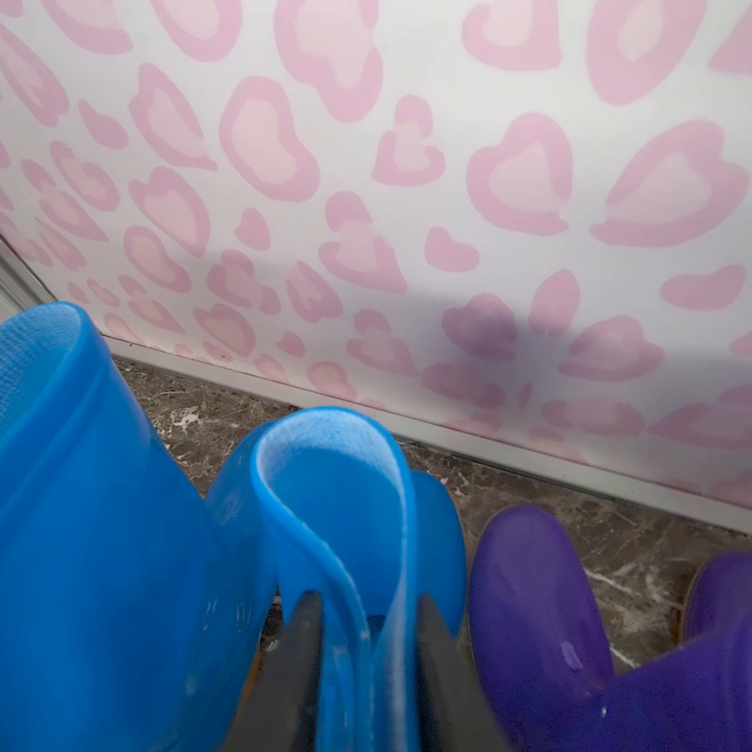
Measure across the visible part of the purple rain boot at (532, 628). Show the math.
Actual span ≈ 8.5 cm
Edge pixels: (473, 647), (597, 609)
Span in the image = √((597 − 473)² + (647 − 609)²) = 130 px
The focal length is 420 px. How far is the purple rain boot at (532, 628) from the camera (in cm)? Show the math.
Depth = focal length × actual span / span in the image = 420 × 8.5 / 130 = 27.5 cm
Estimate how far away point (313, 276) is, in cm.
34.5
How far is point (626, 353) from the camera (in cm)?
29.0
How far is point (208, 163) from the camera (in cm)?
29.9
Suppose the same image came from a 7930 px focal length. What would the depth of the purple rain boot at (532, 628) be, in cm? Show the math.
Depth = focal length × actual span / span in the image = 7930 × 8.5 / 130 = 518.5 cm
